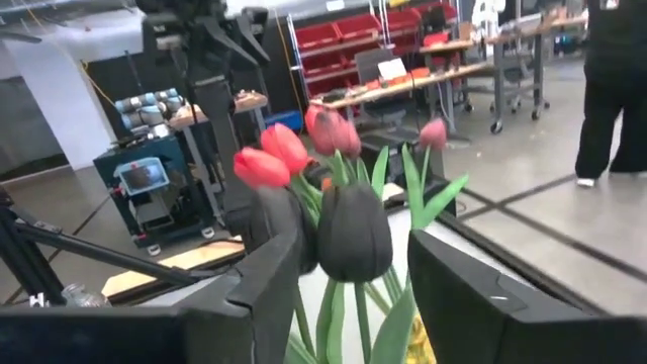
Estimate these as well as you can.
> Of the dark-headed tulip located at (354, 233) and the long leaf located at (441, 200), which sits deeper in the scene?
long leaf
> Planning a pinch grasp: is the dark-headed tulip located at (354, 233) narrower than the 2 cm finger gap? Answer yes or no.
No
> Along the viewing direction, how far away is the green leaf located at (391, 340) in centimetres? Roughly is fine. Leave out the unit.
14
